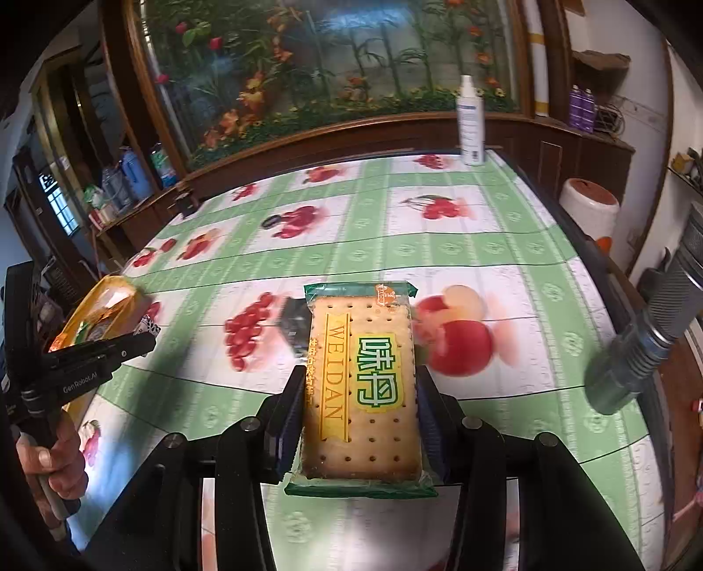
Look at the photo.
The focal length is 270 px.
The cracker packet at (363, 387) is at a depth of 104 millimeters.
The depth of point (393, 126) is 973 millimeters.
Between point (297, 518) and point (311, 489), the one that lies farther from the camera is point (297, 518).
Point (246, 426) is at a depth of 73 millimeters.
Measured from the camera, point (556, 412) is 139 millimeters away.
The Euclidean distance from the cracker packet at (363, 387) to point (250, 176) measures 1380 millimeters.
The range from the camera to point (250, 176) is 1180 millimeters.
